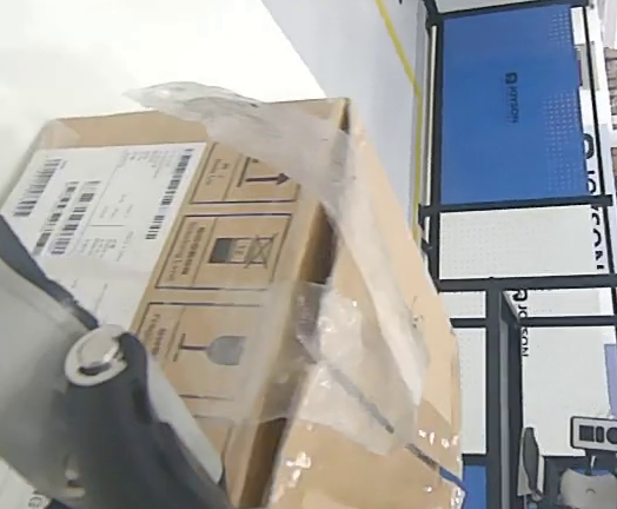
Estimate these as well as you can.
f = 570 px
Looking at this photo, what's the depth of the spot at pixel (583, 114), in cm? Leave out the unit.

324.1

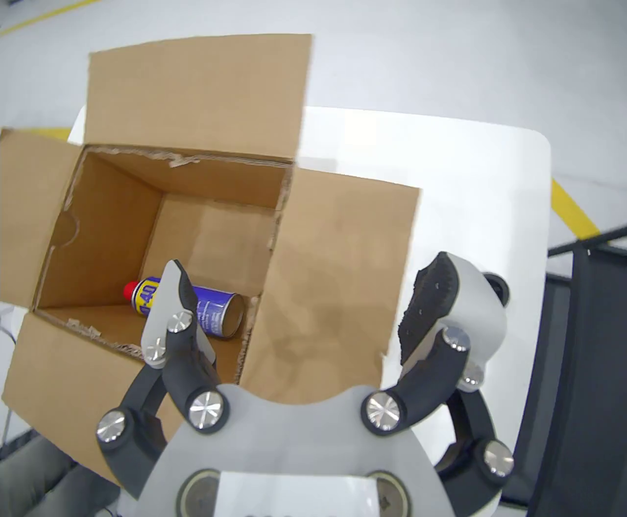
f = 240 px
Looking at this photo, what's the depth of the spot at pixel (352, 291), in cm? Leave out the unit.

20.8

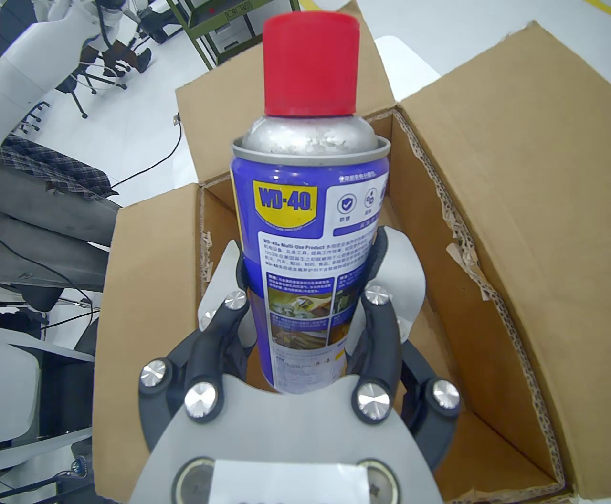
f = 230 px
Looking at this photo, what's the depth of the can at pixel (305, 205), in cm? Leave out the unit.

7.7

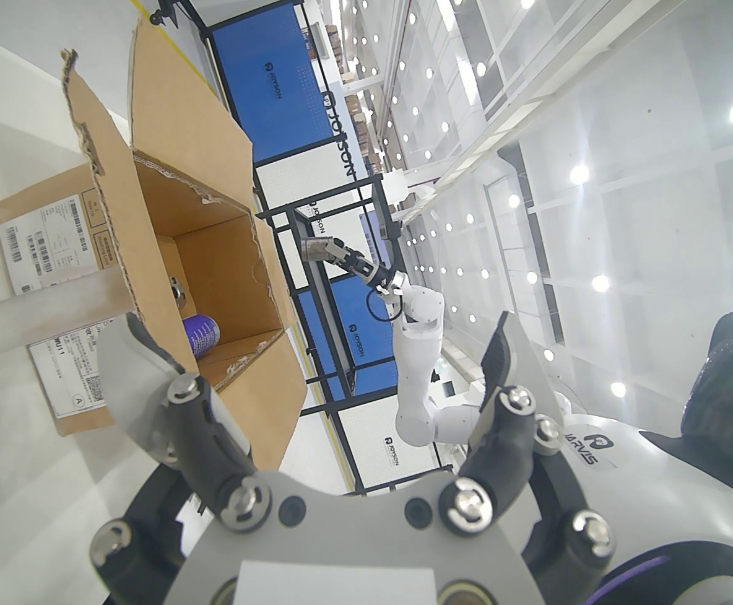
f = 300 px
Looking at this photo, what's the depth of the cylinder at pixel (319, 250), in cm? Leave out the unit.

61.5

